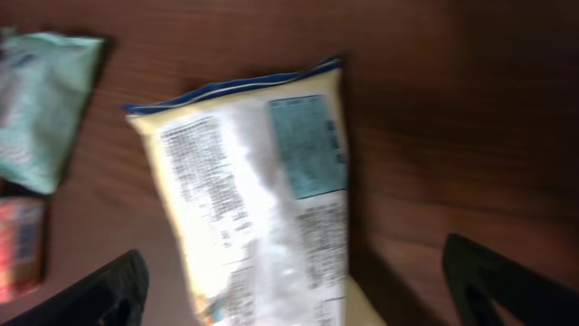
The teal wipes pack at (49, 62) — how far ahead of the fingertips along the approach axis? ~0.146 m.
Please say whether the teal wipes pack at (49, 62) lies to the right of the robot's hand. Nope.
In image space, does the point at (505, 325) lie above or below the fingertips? Below.
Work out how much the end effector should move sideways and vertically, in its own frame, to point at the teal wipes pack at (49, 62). 0.171 m left and 0.049 m up.
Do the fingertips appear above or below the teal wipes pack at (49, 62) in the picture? Below.
